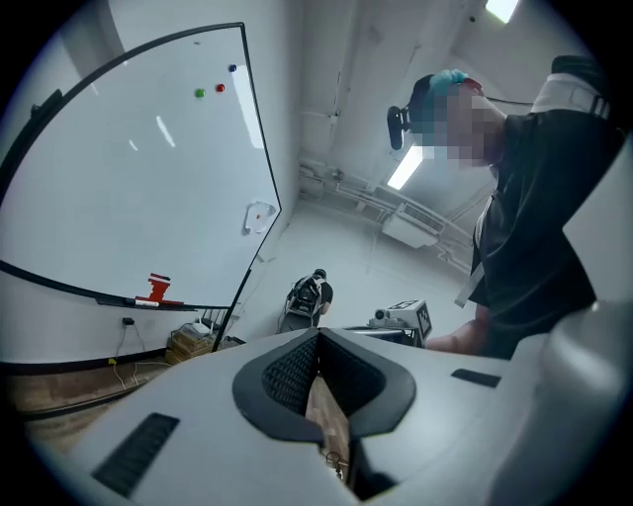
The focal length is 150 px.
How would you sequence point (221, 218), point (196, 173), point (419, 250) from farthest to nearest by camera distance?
point (419, 250) > point (221, 218) > point (196, 173)

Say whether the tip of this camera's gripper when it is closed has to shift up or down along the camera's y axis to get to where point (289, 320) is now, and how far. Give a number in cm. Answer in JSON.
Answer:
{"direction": "down", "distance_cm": 71.3}

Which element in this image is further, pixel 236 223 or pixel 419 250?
pixel 419 250

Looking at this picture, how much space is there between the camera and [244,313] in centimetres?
222.9

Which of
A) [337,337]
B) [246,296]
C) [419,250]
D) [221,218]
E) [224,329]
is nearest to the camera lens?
[337,337]

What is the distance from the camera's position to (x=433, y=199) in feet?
7.023

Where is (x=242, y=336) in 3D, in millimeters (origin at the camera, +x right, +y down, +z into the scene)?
(-1207, 1363, 2089)

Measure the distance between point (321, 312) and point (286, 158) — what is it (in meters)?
2.230

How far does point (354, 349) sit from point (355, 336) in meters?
0.018

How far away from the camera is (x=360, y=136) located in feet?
5.594

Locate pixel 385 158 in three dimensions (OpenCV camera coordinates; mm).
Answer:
(994, -1383, 1868)

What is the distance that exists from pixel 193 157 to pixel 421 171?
8.592 feet

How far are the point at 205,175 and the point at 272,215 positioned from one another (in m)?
0.716

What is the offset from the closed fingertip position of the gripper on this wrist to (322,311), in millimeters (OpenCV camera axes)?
(65, 726, 1771)

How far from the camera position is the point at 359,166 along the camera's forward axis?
216.9 cm

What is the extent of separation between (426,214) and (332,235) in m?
1.844

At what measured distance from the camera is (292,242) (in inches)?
112.27

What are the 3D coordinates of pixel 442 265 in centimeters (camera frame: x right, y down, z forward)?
(310.0, 31.5, 306.1)

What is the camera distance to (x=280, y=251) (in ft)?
9.001

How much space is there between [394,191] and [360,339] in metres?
2.786

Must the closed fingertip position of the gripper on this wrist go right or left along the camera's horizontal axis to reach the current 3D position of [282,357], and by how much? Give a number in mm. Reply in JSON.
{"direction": "left", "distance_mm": 26}

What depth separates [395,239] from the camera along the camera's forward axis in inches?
124.68

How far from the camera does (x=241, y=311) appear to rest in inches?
87.80

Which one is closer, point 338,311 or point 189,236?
point 189,236

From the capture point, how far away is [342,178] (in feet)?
8.242

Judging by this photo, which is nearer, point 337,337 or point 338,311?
point 337,337

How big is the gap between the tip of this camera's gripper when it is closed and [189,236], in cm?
66.7
